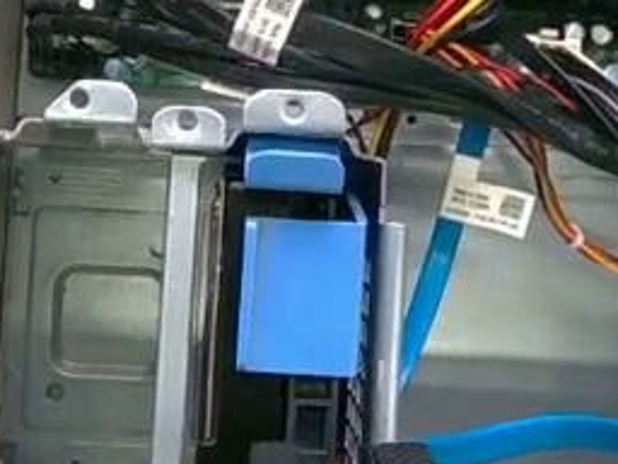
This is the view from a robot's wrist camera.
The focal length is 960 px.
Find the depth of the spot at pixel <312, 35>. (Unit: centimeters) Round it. 23 centimetres
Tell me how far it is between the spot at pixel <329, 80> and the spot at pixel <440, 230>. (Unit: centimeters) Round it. 6 centimetres
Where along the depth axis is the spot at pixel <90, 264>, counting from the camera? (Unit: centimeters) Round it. 31 centimetres
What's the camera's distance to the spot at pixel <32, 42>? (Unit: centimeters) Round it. 29 centimetres
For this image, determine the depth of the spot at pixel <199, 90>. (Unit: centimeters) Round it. 30 centimetres
